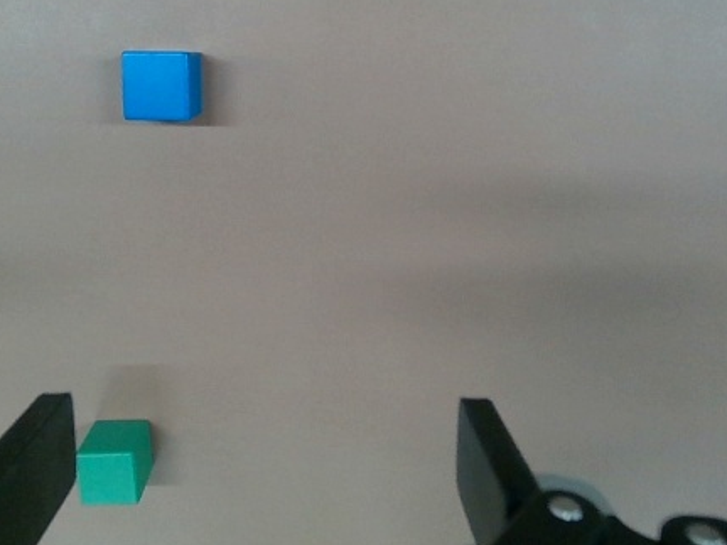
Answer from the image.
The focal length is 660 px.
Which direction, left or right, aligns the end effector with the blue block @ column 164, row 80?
left
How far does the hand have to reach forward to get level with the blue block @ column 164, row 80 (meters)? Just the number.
0.324
